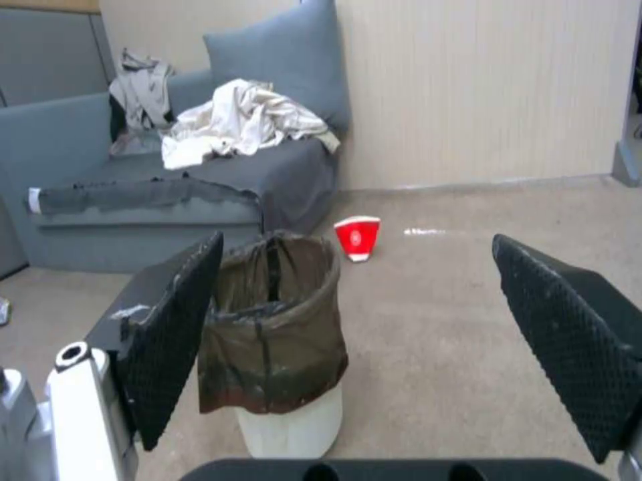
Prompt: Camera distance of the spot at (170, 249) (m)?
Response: 1.200m

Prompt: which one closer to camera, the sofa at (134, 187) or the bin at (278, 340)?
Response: The bin

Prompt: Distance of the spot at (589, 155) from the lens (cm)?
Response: 130.7cm

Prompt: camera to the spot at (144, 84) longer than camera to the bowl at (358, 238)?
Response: Yes

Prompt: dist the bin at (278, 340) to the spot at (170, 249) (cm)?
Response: 89.4cm

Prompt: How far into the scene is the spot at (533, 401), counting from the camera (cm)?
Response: 58.1cm

